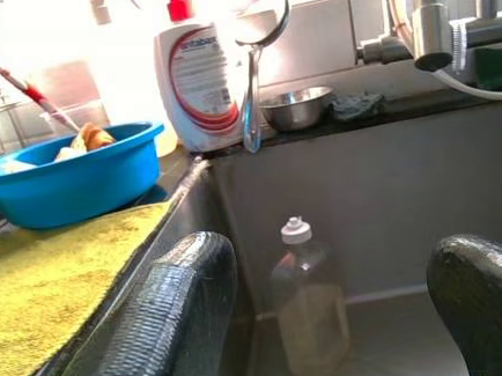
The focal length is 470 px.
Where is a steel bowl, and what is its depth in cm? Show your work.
Location: (294, 111)
Endpoints: (265, 117), (330, 103)
Span in pixels = sqrt((330 - 265)^2 + (117 - 103)^2) = 66 px
Real span ≈ 7.1 cm
Distance = focal length * real span / span in pixels = 470 * 7.1 / 66 = 50.6 cm
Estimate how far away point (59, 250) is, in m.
0.323
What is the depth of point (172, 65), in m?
0.466
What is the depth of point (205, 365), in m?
0.076
